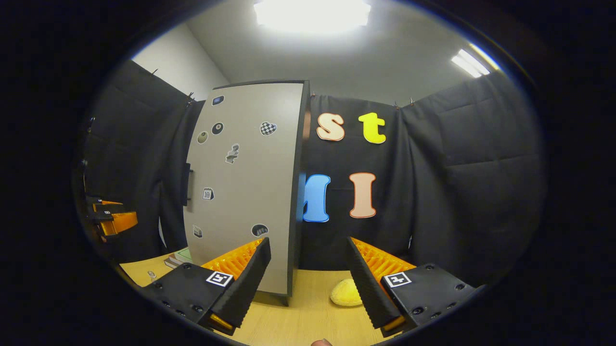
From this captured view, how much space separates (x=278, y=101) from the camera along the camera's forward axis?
41.8 cm

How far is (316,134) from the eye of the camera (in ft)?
3.19

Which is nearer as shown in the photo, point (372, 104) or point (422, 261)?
point (422, 261)

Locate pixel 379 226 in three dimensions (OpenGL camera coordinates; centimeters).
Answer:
(44.6, -35.2, -84.7)

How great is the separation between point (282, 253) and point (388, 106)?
1313mm

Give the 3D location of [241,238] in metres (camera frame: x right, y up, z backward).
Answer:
(-0.195, -0.203, -0.382)

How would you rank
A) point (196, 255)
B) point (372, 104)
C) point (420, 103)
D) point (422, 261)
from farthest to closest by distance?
point (372, 104)
point (420, 103)
point (422, 261)
point (196, 255)

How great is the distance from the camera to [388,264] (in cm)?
8.4

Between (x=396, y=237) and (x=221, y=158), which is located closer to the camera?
(x=221, y=158)

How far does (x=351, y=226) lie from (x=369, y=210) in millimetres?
155

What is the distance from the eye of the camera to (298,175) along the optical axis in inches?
16.40

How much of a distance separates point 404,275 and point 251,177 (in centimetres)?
40.2

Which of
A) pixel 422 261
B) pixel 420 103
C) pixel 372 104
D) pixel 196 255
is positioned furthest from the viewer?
pixel 372 104

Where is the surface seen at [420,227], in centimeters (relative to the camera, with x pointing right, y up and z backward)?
(63.5, -32.9, -66.2)

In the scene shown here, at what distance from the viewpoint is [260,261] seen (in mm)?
111

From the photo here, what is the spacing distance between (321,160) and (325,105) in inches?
20.04

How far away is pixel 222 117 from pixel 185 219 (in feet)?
1.23

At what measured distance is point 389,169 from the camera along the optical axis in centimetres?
90.8

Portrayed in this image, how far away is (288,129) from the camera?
16.49 inches

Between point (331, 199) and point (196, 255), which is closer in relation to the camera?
point (196, 255)

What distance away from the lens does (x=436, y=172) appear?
652 millimetres

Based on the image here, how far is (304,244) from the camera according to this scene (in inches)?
33.59

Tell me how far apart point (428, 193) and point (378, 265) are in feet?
2.83
